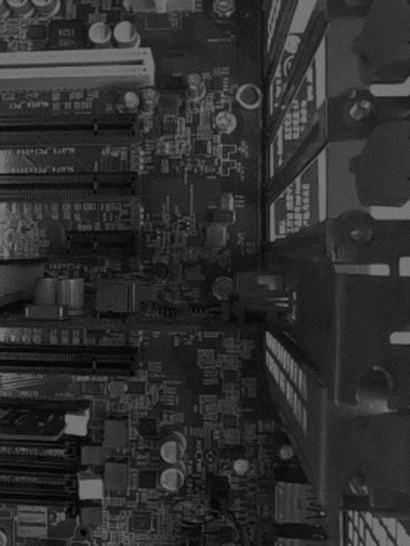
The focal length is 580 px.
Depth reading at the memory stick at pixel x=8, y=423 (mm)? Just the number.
199
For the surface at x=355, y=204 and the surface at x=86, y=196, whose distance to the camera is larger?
surface at x=86, y=196
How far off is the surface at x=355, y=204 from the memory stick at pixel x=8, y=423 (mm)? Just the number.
151
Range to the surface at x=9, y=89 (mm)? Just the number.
202
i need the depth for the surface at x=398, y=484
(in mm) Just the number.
86
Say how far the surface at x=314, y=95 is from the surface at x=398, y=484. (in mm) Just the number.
71
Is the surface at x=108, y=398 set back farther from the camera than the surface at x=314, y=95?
Yep
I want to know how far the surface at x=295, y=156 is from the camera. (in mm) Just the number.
140
